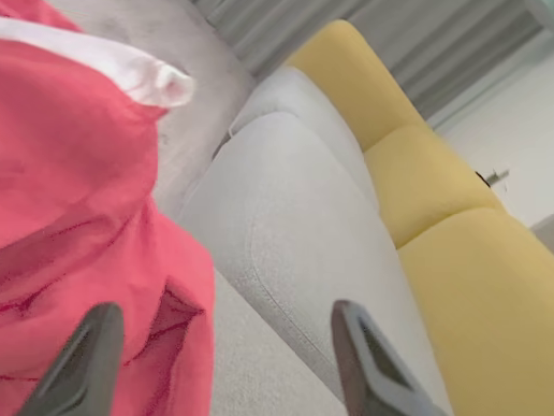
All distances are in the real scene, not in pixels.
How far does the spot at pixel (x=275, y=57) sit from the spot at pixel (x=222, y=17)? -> The segment joining the spot at pixel (x=222, y=17) and the spot at pixel (x=275, y=57) has a length of 416 mm.
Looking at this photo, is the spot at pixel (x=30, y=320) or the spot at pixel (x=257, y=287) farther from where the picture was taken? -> Between the spot at pixel (x=257, y=287) and the spot at pixel (x=30, y=320), the one that lies farther from the camera is the spot at pixel (x=257, y=287).
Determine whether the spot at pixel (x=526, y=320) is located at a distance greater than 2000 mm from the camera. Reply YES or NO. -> NO
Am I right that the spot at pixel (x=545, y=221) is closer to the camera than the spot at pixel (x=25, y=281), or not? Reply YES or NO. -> NO
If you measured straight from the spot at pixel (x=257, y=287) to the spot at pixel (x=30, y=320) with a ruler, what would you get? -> Going straight from the spot at pixel (x=257, y=287) to the spot at pixel (x=30, y=320) covers 465 mm.
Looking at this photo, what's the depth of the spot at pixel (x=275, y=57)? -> The distance from the camera to the spot at pixel (x=275, y=57) is 3588 mm.
